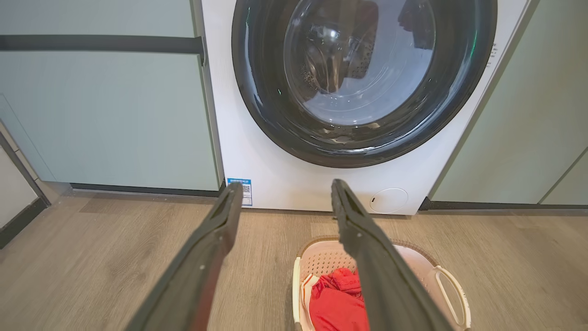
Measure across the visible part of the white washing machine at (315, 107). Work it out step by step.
True span ~ 60.3 cm
Endpoints: (214, 107), (476, 107)
Apparent span = 476 - 214 = 262 px
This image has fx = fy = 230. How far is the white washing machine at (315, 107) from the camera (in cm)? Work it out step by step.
Depth = focal length * true span / apparent span = 230 * 60.3 / 262 = 52.9 cm
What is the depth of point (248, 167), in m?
0.607
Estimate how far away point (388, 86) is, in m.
0.496
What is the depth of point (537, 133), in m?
0.573
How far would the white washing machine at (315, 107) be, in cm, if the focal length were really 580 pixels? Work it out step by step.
Depth = focal length * true span / apparent span = 580 * 60.3 / 262 = 133.5 cm
